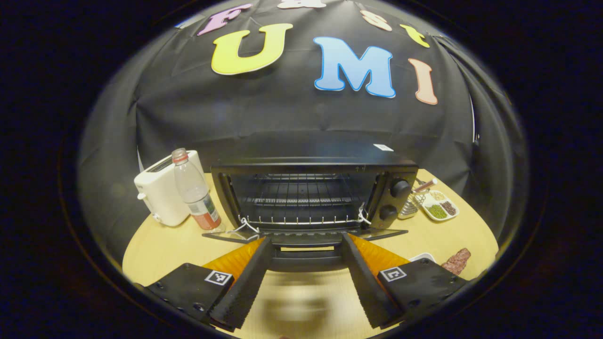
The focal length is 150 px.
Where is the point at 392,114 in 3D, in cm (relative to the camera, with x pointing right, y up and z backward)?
(37.8, 28.2, -50.7)

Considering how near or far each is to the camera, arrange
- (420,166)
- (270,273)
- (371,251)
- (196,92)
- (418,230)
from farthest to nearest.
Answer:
(420,166) > (196,92) > (418,230) > (270,273) > (371,251)

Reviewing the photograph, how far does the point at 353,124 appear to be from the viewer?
0.537 metres

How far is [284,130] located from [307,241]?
1.566 feet

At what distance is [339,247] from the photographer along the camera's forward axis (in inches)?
5.65

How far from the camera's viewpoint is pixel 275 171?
0.211m

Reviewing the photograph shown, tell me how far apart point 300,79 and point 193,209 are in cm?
55.6

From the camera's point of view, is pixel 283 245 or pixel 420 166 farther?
pixel 420 166

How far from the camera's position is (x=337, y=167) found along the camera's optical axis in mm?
209

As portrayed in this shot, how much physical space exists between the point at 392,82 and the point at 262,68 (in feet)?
1.718

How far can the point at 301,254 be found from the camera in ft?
0.455

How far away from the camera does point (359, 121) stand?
53.0cm

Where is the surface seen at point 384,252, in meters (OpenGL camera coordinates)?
(0.067, -0.073, -0.094)

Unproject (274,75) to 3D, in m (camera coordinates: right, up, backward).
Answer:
(-0.099, 0.403, -0.433)

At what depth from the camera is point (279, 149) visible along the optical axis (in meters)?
0.270

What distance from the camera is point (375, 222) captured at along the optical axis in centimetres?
26.6

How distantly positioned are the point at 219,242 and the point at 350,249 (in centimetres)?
29.4

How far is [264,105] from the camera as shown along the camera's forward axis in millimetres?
488

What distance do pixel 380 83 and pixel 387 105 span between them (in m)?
0.109

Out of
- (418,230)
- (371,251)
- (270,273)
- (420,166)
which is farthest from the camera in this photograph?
(420,166)

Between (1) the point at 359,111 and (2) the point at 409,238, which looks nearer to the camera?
(2) the point at 409,238

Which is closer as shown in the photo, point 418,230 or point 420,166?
point 418,230

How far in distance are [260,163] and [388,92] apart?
605 millimetres
